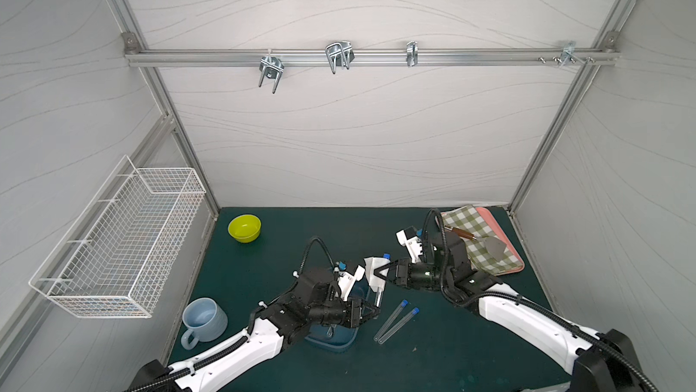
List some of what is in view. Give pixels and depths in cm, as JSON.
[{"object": "wooden handled metal spatula", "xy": [496, 246], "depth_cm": 110.4}, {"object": "white wire basket", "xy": [120, 255], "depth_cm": 70.0}, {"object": "yellow green bowl", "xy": [245, 228], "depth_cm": 114.0}, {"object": "aluminium cross rail", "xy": [132, 57], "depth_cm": 78.5}]
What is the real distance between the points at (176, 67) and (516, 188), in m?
1.191
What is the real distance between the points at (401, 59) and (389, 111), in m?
0.168
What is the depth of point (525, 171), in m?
1.145
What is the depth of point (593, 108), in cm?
89.3
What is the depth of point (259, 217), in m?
1.144
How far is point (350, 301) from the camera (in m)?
0.680
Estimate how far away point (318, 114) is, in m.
0.960
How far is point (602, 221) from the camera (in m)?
0.842
